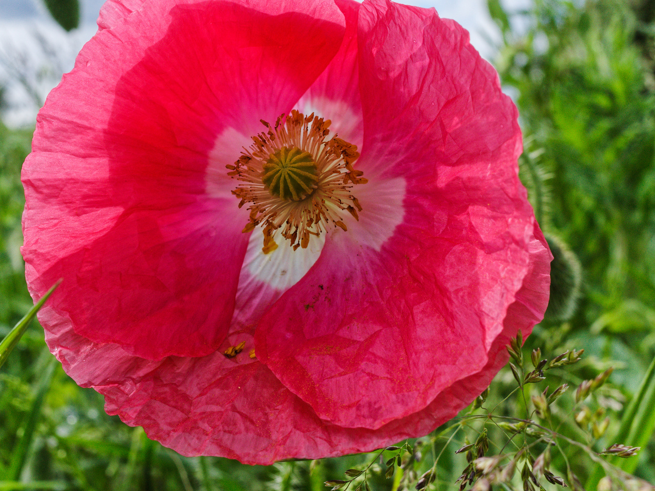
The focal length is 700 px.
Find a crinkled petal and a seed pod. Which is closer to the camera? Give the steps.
Crinkled petal: at (256, 395), depth ≈ 9.5 cm
Seed pod: at (562, 280), depth ≈ 12.2 cm
Compare the depths: 9.5 < 12.2
Answer: crinkled petal
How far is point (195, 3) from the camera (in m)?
0.094
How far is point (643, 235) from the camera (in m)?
0.179
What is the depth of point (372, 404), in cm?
8.5
